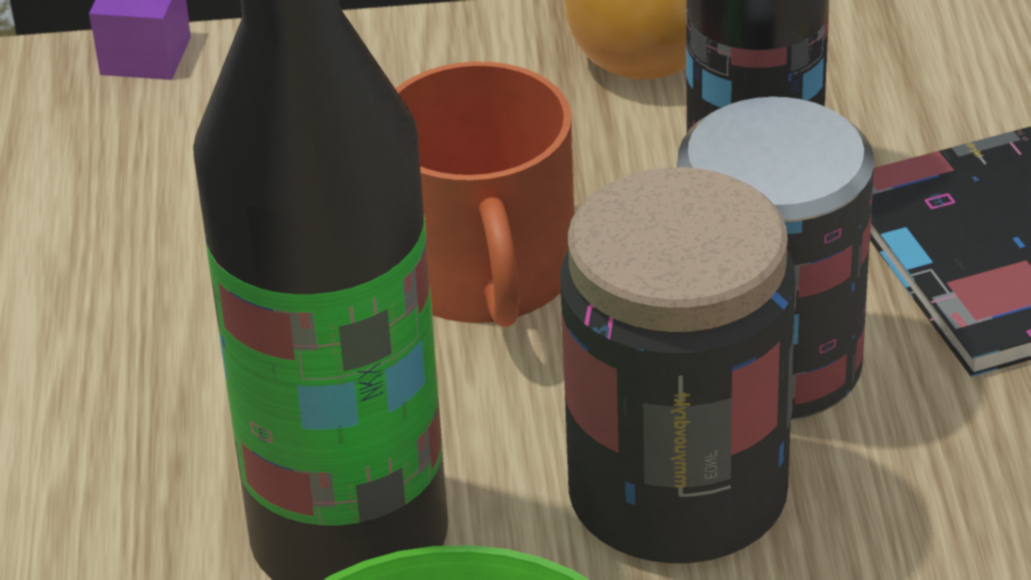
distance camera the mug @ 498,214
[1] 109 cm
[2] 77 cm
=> 1
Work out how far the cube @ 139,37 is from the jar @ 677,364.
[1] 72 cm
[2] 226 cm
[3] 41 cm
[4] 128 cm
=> 3
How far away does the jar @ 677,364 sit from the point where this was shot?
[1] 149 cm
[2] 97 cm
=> 2
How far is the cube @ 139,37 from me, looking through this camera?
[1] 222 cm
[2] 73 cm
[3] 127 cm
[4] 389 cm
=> 3
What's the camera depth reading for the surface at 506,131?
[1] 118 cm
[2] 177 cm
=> 1
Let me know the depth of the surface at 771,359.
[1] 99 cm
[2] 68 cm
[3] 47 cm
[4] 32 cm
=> 1
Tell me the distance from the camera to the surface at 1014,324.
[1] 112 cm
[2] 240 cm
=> 1
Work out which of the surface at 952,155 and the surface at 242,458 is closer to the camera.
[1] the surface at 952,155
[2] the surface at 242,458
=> 2
